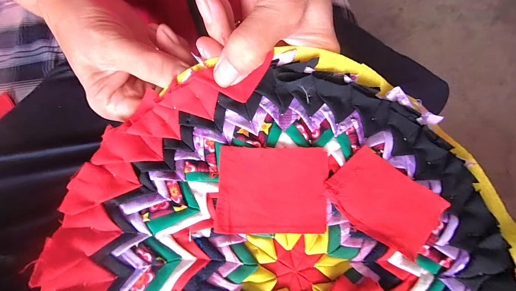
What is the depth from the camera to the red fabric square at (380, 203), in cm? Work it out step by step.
Opposite edges: (336, 171), (431, 235)
Physical size parallel to the image plane ≈ 7.6 cm
Apparent size = √((431 - 336)² + (235 - 171)²) = 115 px
Focal length ≈ 220 px
Distance = focal length · physical size / apparent size = 220 · 7.6 / 115 = 14.5 cm
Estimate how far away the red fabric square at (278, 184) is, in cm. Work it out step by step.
Opposite edges: (217, 197), (326, 197)
Physical size parallel to the image plane ≈ 7.1 cm
Apparent size = 326 - 217 = 109 px
Distance = focal length · physical size / apparent size = 220 · 7.1 / 109 = 14.3 cm
